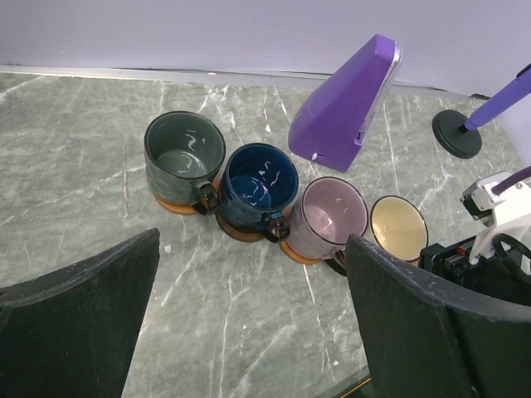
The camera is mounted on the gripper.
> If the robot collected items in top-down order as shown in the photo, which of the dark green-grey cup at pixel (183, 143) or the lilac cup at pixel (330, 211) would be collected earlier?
the dark green-grey cup
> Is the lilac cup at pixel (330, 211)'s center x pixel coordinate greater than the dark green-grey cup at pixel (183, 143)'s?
yes
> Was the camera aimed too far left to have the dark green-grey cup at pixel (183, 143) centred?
no
